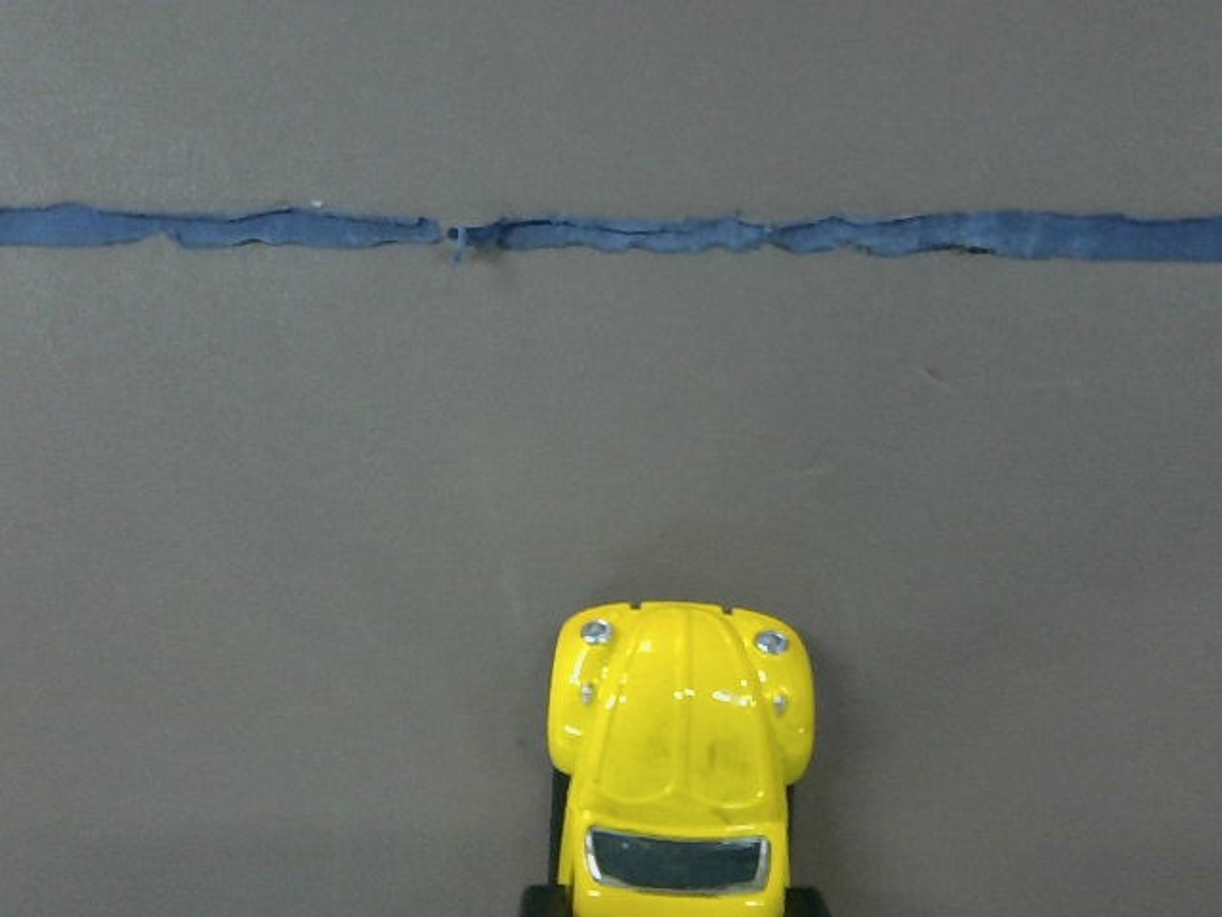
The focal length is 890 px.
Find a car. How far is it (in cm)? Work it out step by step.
Location: (680, 702)
Edges: (552, 759), (810, 759)
Span in the image = 810 - 552 = 258 px
Actual span: about 4.3 cm
Depth = focal length * actual span / span in the image = 890 * 4.3 / 258 = 14.8 cm
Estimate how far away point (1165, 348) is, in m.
0.17
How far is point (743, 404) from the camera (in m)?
0.18
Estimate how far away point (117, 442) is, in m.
0.19
